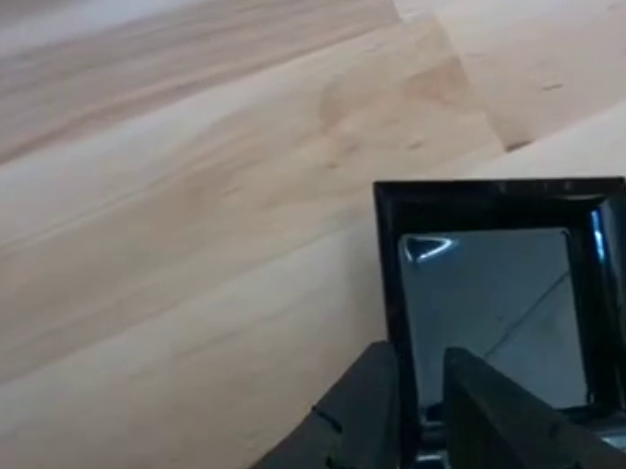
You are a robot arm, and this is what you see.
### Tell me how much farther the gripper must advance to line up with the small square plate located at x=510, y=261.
Around 28 mm

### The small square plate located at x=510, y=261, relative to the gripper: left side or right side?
Right

